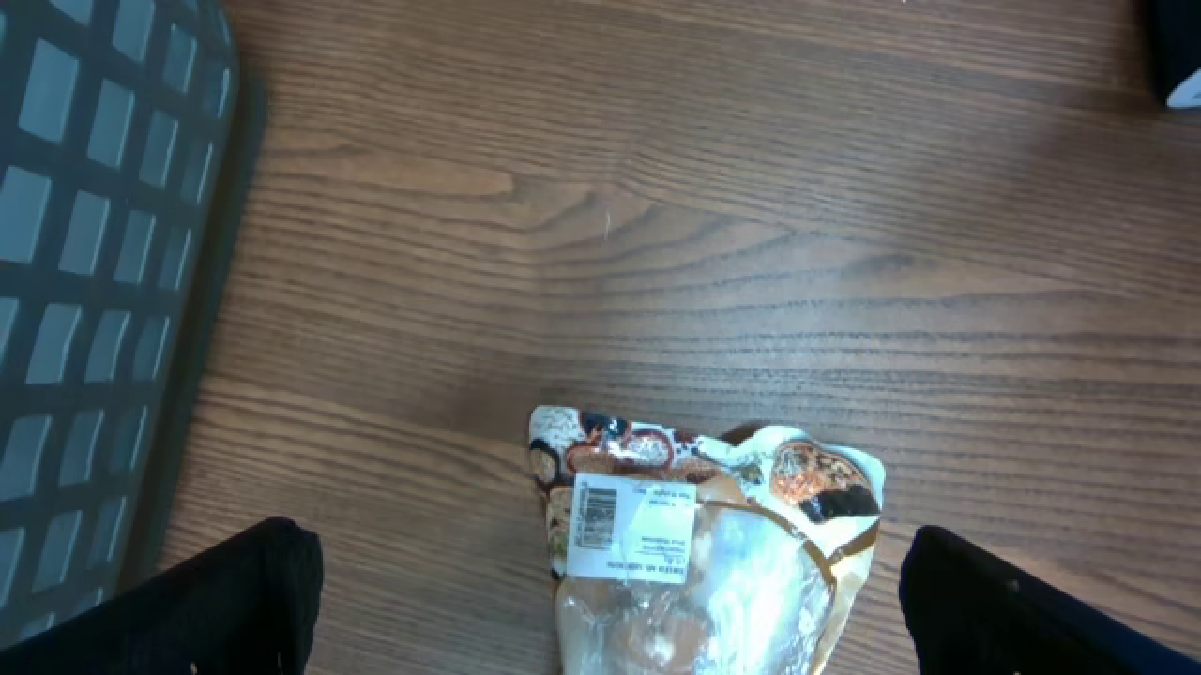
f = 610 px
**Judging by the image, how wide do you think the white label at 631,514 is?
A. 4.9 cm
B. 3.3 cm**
A

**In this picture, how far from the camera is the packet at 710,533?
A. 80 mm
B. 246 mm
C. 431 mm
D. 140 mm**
B

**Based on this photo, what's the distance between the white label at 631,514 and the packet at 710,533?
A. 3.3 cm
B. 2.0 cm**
A

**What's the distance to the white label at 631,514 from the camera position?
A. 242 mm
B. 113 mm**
A

